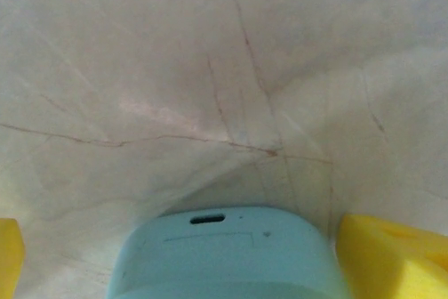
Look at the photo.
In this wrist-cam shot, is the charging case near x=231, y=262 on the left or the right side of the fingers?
Right

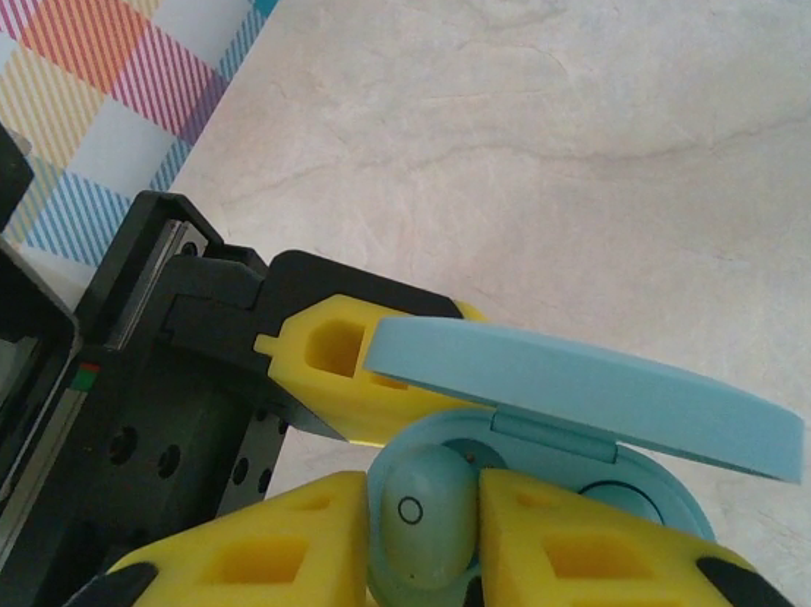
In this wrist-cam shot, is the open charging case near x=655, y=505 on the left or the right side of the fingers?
Right

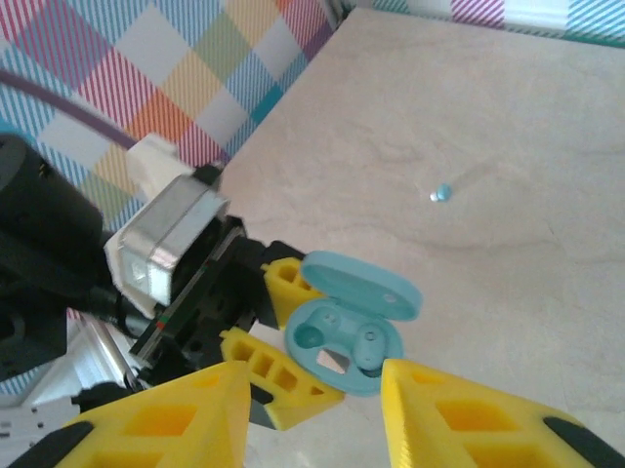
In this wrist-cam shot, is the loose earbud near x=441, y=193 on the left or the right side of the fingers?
Right

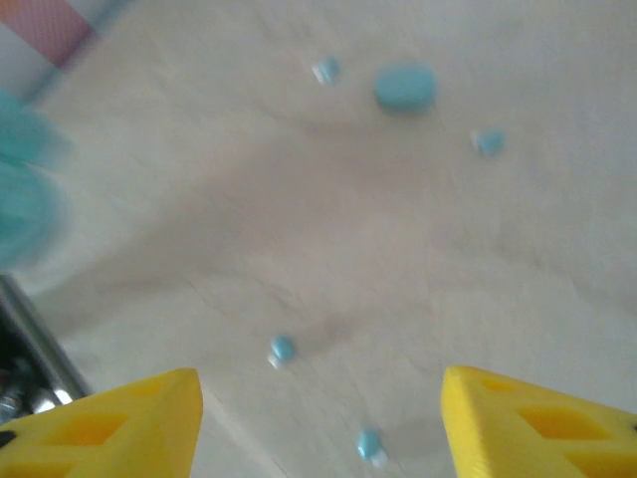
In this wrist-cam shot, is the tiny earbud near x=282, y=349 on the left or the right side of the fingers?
Left

